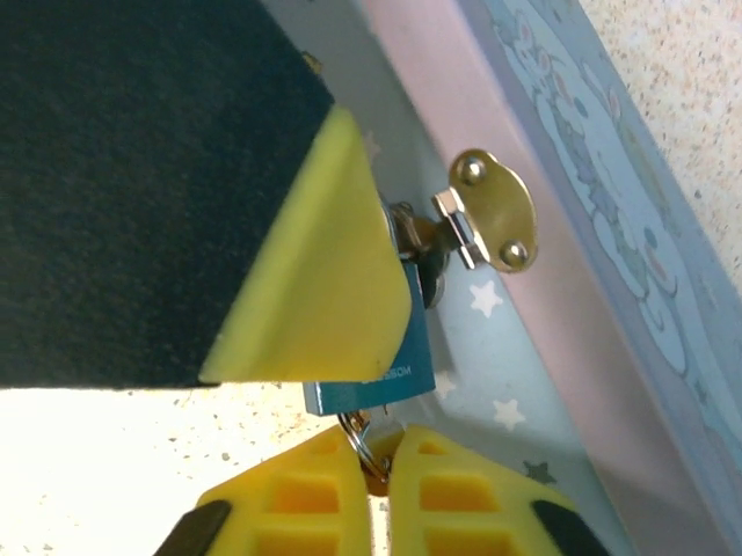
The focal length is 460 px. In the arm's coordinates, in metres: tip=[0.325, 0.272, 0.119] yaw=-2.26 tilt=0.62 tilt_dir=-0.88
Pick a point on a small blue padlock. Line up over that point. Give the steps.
Small blue padlock: at (410, 377)
Where the gripper would land: (344, 397)
Gap right in the image: about 0.004 m
Gap up in the image: about 0.015 m
Image right, in the arm's axes = (cos(yaw), sin(yaw)) = (cos(-2.26), sin(-2.26)) = (-0.636, -0.772)
Image up, in the arm's axes = (-sin(yaw), cos(yaw)) = (0.772, -0.636)
Move = gap right * image right + gap up * image up = 0.004 * (-0.636, -0.772) + 0.015 * (0.772, -0.636) = (0.009, -0.013) m
New position = tip + move = (0.325, 0.272) + (0.009, -0.013) = (0.334, 0.259) m
Length of the move = sqrt(0.009^2 + (-0.013)^2) = 0.016 m
Lined up before the move (within 0.02 m)? 0.016 < 0.02, so yes
